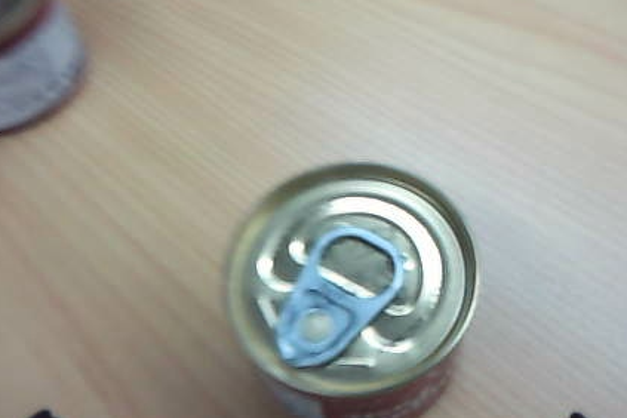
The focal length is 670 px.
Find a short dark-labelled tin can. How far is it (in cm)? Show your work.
Position in the image: (355, 266)
Opposite edges: (231, 257), (463, 334)
Apparent size = sqrt((463 - 231)^2 + (334 - 257)^2) = 244 px
Real size: about 5.3 cm
Distance = focal length * real size / apparent size = 670 * 5.3 / 244 = 14.6 cm
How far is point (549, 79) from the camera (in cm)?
22.9
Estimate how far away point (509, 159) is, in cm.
21.0
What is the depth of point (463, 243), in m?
0.152
